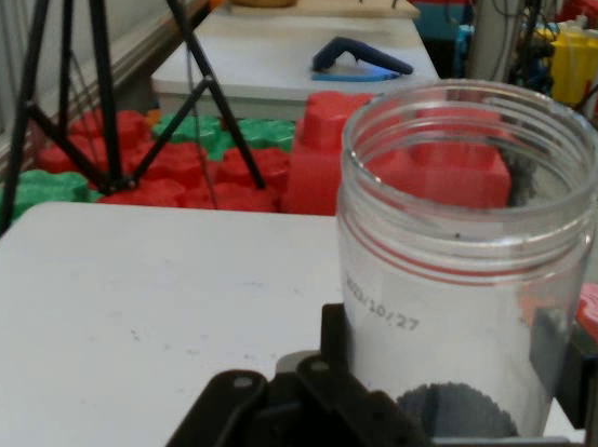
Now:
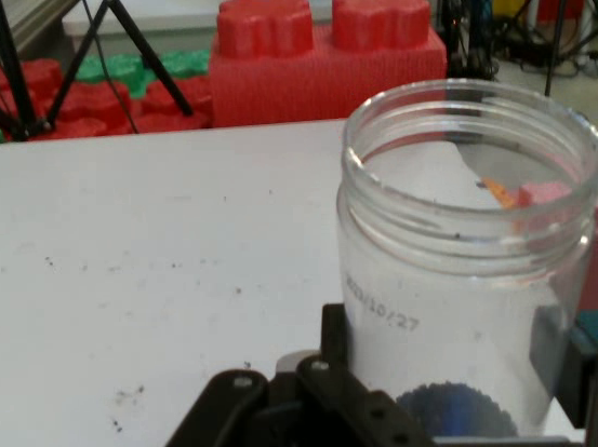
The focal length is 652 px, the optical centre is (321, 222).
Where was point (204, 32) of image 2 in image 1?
[282, 104]
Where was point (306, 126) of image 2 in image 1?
hidden
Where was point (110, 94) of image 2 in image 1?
[190, 157]
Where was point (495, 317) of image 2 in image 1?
moved
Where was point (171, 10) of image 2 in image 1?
[253, 79]
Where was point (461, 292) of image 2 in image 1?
moved
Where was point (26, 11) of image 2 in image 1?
[117, 58]
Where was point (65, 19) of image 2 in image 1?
[155, 76]
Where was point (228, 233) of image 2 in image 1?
[298, 330]
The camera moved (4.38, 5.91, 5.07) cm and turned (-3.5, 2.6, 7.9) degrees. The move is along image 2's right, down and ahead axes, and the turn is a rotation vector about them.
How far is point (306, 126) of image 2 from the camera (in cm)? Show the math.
In image 1: hidden, so can't triangulate
Depth by eye ≈ 77.8 cm
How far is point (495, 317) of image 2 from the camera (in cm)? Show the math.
In image 1: it moved, so can't triangulate
Depth by eye ≈ 13.8 cm
